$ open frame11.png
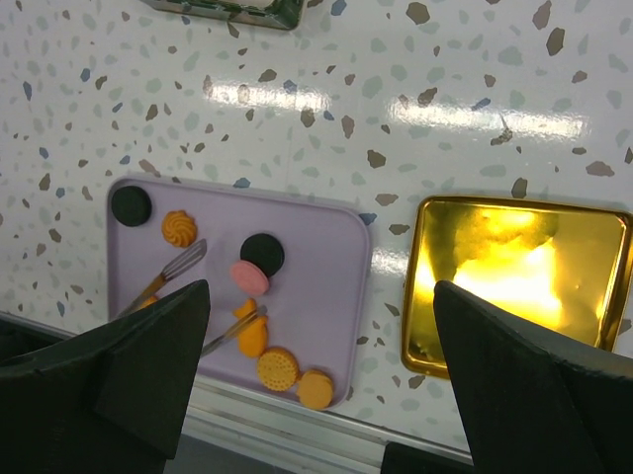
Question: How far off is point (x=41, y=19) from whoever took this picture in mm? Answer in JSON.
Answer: {"estimate_mm": 435}

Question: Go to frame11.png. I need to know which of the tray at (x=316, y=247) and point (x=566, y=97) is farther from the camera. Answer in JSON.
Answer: {"estimate": "tray at (x=316, y=247)"}

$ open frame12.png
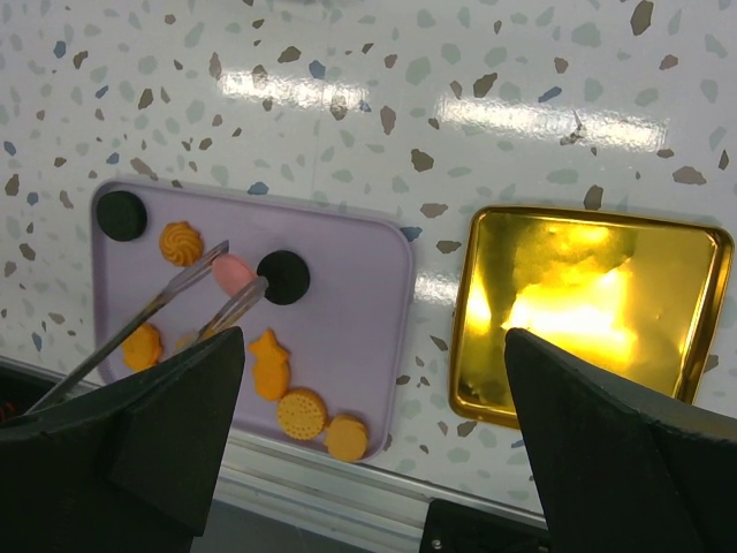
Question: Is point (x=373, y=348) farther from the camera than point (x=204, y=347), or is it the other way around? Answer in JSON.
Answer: {"estimate": "point (x=373, y=348)"}

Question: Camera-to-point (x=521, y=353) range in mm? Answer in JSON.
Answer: {"estimate_mm": 133}

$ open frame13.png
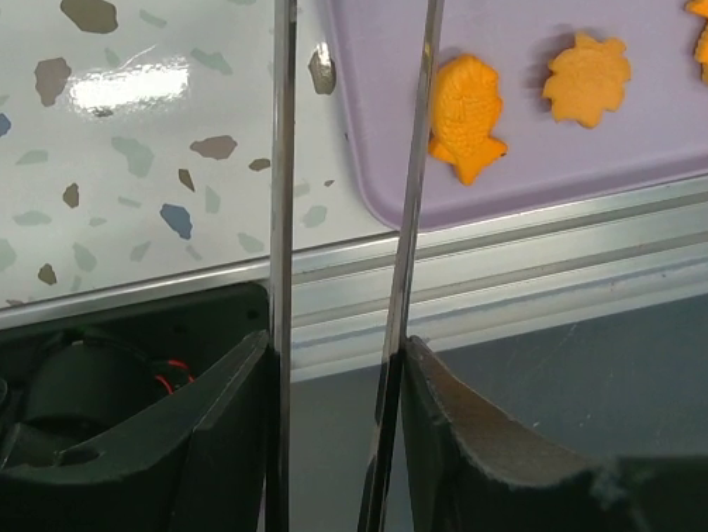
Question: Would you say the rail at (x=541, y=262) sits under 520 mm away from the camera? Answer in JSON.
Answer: {"estimate": true}

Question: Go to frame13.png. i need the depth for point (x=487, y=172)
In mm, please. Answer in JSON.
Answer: {"estimate_mm": 283}

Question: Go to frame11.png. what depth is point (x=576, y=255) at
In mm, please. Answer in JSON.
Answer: {"estimate_mm": 330}

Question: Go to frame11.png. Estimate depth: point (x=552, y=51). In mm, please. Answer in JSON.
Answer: {"estimate_mm": 309}

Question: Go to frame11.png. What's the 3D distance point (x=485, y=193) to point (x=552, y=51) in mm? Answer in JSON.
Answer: {"estimate_mm": 122}

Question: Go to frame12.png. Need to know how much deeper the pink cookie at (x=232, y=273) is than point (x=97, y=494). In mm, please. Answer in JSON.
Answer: {"estimate_mm": 293}

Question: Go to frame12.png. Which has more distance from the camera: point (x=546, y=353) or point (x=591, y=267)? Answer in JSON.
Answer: {"estimate": "point (x=591, y=267)"}

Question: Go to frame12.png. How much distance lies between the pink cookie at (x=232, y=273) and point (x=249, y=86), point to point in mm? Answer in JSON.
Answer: {"estimate_mm": 153}

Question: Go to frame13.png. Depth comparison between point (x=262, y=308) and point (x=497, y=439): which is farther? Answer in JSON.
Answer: {"estimate": "point (x=262, y=308)"}

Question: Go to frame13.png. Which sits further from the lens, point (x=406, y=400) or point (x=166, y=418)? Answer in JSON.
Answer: {"estimate": "point (x=406, y=400)"}

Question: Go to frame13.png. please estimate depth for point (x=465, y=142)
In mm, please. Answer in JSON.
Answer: {"estimate_mm": 258}

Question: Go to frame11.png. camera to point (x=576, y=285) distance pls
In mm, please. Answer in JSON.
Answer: {"estimate_mm": 335}

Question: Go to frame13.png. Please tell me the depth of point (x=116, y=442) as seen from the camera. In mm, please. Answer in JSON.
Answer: {"estimate_mm": 79}

